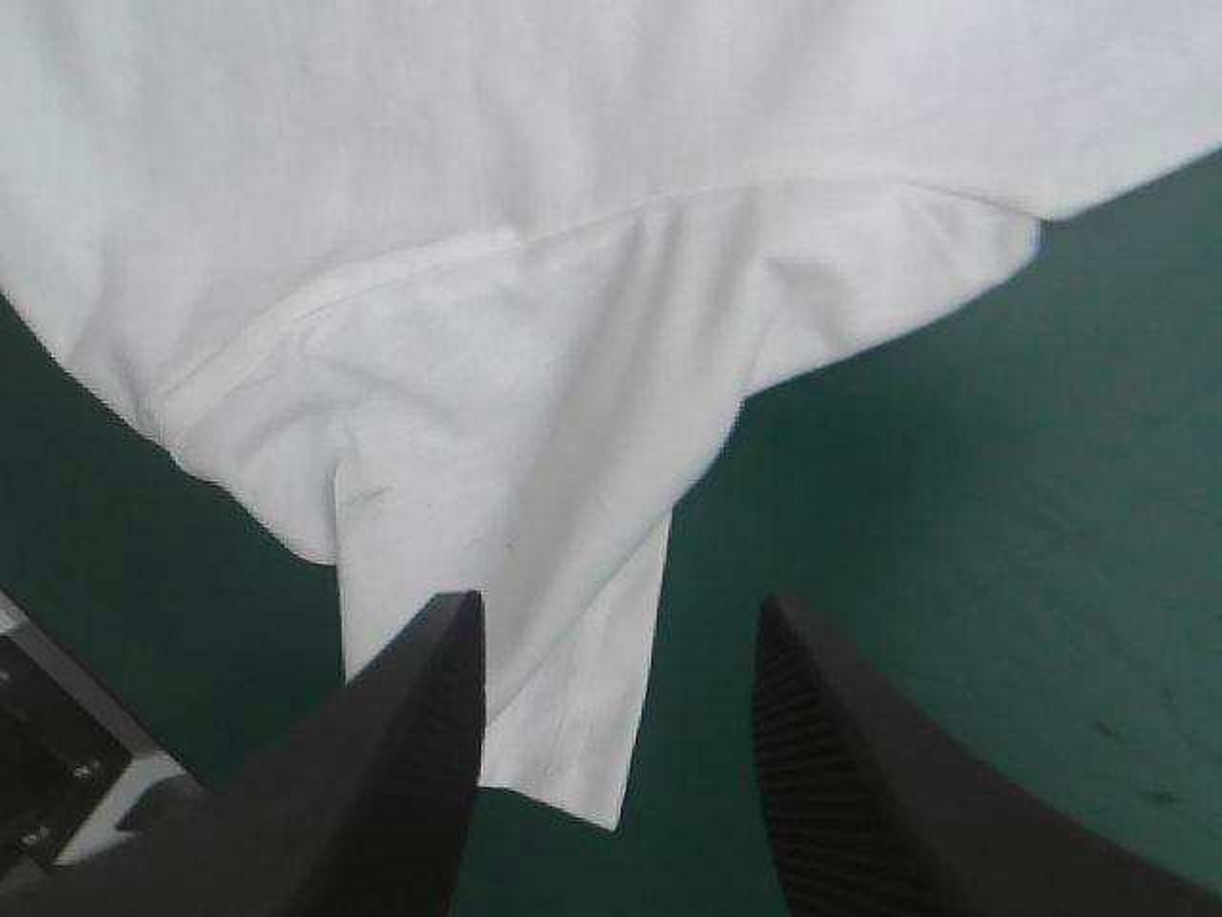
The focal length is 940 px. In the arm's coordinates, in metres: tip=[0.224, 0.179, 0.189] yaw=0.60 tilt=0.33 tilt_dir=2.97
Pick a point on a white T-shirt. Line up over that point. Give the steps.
White T-shirt: at (443, 277)
Spot straight below the gripper: (718, 493)
Gap right in the picture ≈ -0.068 m
Gap up in the picture ≈ 0.049 m
Picture right, in the arm's axes = (cos(yaw), sin(yaw)) = (cos(0.60), sin(0.60)) = (0.825, 0.565)
Picture up, in the arm's axes = (-sin(yaw), cos(yaw)) = (-0.565, 0.825)
Move = gap right · picture right + gap up · picture up = -0.068 · (0.825, 0.565) + 0.049 · (-0.565, 0.825) = (-0.084, 0.002) m
Target = tip + move = (0.224, 0.179) + (-0.084, 0.002) = (0.140, 0.181) m
Distance to move = √((-0.084)² + 0.002²) = 0.084 m
Lined up already (within 0.02 m)? 0.084 ≥ 0.02, so no
